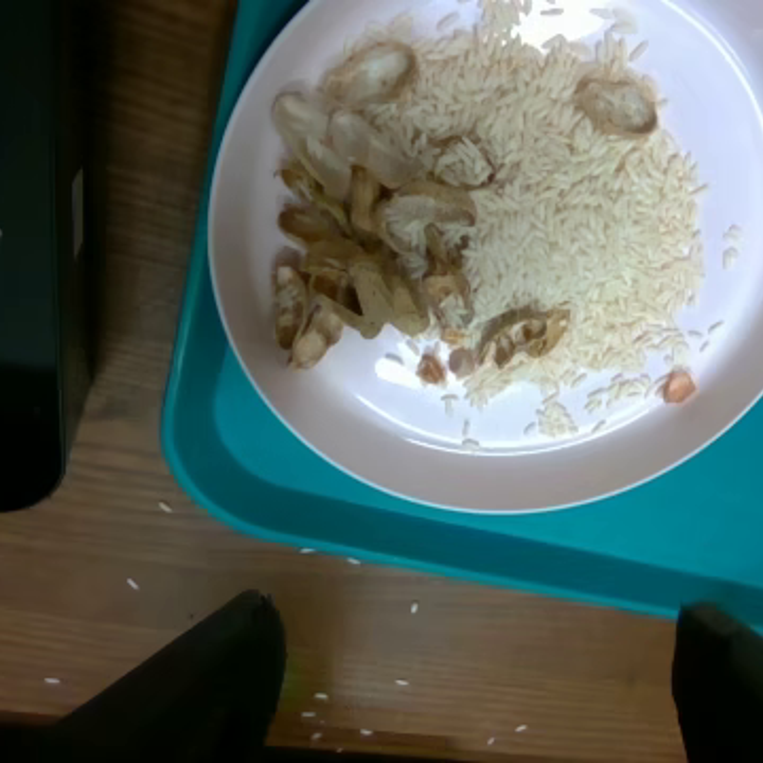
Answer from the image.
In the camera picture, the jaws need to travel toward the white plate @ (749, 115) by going up.
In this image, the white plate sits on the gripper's right.
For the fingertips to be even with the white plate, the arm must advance 5.7 in.
